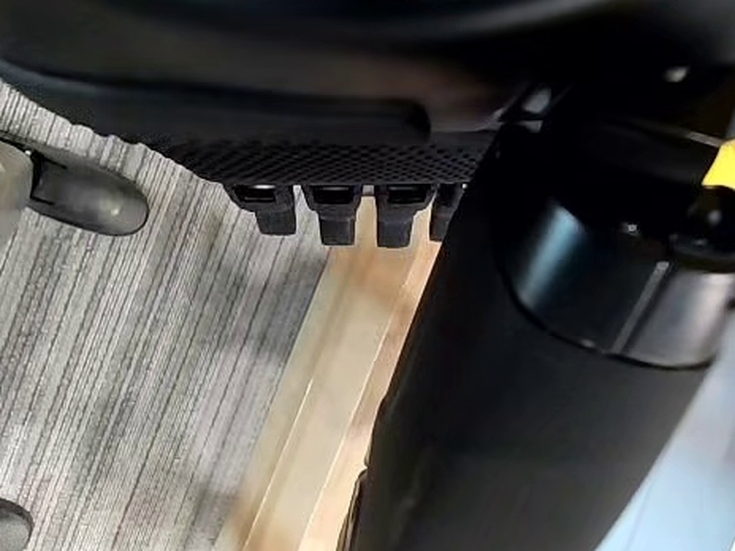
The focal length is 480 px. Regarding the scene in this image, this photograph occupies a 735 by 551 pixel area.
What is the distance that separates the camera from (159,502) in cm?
58.2

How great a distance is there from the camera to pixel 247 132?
67mm

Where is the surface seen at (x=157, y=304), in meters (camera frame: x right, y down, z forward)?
(-0.236, 0.034, 0.545)

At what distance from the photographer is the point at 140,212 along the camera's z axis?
0.519 meters

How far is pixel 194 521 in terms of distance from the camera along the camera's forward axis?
1.984 feet

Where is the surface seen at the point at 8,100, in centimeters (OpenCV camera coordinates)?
(-33.4, -16.2, 45.4)

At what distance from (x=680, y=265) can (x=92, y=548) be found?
693 mm

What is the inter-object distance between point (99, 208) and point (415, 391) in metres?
0.516

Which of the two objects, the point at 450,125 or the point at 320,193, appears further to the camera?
the point at 320,193

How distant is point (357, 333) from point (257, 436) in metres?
0.216

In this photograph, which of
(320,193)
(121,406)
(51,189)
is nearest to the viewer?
(320,193)

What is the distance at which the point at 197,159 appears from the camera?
94mm

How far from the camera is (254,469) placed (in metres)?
0.607

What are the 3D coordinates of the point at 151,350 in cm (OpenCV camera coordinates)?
(-24.6, 8.7, 55.1)

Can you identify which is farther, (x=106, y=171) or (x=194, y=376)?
(x=194, y=376)

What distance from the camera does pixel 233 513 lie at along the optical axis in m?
0.612

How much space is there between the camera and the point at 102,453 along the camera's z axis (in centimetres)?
54.7

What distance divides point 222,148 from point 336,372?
465mm

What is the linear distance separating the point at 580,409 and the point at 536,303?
0.057 ft

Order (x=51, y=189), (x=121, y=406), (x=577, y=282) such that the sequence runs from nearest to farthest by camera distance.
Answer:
(x=577, y=282) → (x=51, y=189) → (x=121, y=406)

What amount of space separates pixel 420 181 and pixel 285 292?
514 millimetres

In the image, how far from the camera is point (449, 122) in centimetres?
6.3

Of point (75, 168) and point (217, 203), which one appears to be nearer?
point (75, 168)
